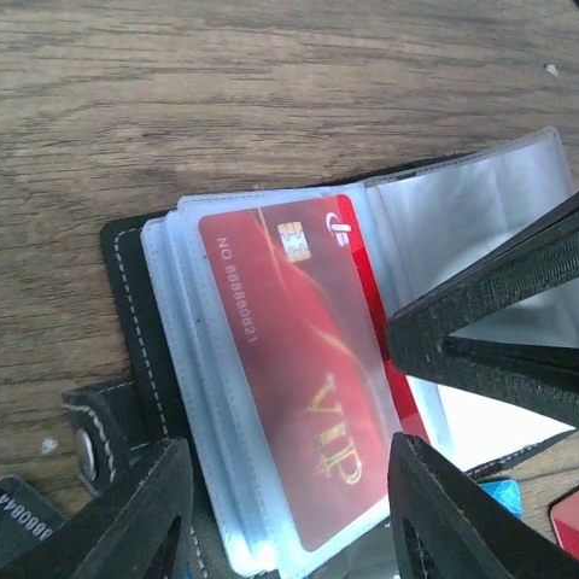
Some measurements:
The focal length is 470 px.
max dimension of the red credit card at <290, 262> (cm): 8.5
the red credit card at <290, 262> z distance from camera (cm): 12.8
